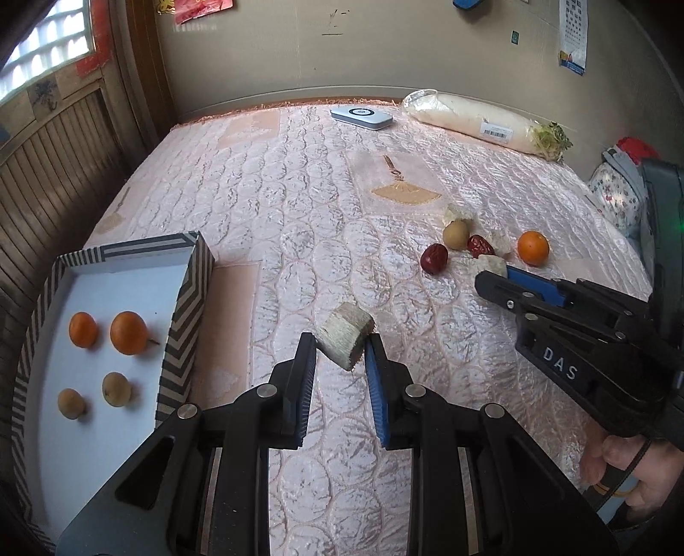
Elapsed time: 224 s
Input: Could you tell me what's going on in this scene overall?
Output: A black gripper is holding a small whitish block above a pale pink quilted surface, and another black gripper marked DAS reaches in from the right. On the left is a white tray with a zigzag-patterned rim holding two orange fruits and two tan ones. More small fruits lie on the quilt, with a long plastic-wrapped item near the wall at the back.
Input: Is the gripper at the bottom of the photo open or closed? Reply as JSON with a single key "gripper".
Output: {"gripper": "closed"}
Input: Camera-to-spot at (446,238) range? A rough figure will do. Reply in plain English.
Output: Its depth is about 21cm.
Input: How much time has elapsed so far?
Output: The elapsed time is 224 seconds.
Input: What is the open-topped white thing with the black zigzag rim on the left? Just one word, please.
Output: Tray
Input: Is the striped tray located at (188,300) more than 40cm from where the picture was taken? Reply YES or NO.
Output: NO
